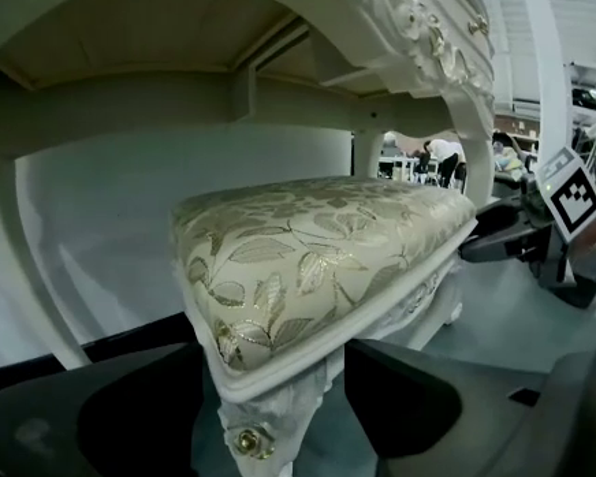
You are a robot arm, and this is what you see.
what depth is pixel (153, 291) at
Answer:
41.1 centimetres
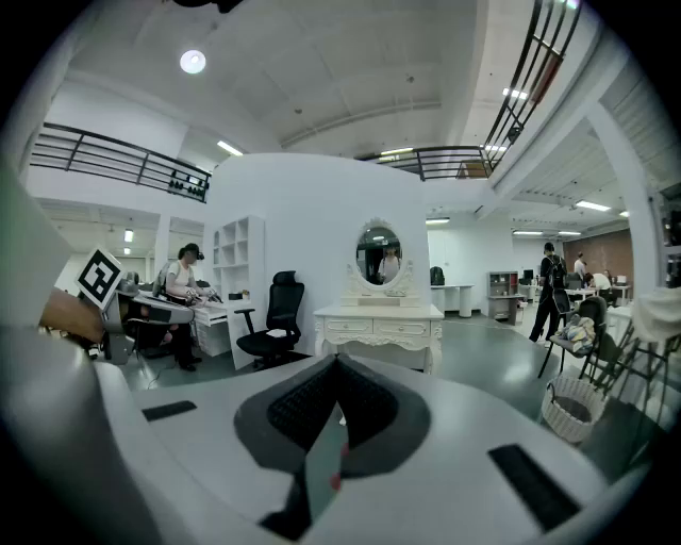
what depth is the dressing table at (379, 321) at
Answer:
110.3 centimetres
